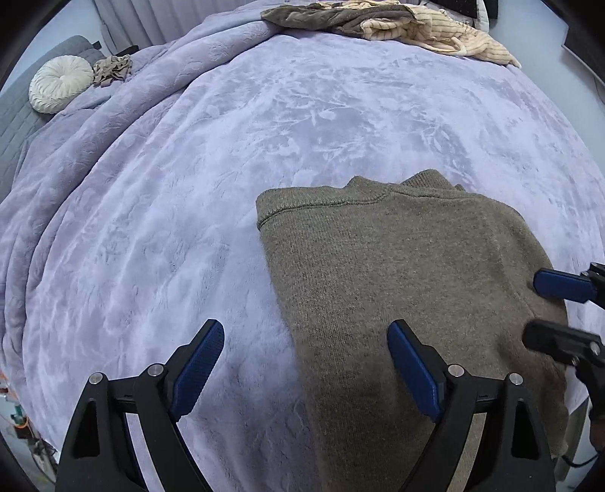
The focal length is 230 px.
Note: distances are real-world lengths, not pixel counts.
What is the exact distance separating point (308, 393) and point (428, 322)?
0.075 metres

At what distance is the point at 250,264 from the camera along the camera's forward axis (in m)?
0.176

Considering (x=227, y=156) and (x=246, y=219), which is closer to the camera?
(x=246, y=219)

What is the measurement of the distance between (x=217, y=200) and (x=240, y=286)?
0.091 m

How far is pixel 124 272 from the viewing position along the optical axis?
0.185 metres

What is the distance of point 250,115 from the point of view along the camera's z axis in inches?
9.95

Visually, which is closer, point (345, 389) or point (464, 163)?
point (345, 389)

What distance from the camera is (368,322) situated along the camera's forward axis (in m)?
0.114

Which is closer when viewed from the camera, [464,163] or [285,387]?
[285,387]

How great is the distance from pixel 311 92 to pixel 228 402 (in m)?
0.350

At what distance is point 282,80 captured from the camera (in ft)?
0.892

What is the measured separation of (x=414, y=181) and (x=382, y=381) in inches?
6.18

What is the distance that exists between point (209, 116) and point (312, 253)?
0.869 feet

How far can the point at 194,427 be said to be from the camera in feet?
0.421

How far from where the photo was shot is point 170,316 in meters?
0.165

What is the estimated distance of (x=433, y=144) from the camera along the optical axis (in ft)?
0.712

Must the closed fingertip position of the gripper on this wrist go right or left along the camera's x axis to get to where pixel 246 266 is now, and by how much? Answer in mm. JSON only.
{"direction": "left", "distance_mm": 44}

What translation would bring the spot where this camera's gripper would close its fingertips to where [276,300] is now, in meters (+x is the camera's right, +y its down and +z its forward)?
(-0.019, -0.006, 0.031)

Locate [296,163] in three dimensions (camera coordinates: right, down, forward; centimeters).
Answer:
(-0.8, -9.3, 21.5)

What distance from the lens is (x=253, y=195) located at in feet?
0.671

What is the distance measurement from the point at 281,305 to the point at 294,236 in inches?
1.66

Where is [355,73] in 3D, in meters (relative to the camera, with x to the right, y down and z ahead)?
(0.079, -0.287, 0.274)

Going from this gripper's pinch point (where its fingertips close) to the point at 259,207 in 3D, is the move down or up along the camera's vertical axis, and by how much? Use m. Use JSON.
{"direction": "up", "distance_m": 0.071}

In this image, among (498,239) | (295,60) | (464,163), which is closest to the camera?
(498,239)

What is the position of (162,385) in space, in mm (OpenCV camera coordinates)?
(-50, 44, 62)

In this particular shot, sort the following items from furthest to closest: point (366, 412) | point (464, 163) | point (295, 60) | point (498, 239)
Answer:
point (295, 60) → point (464, 163) → point (498, 239) → point (366, 412)

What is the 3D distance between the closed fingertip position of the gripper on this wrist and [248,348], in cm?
5.0
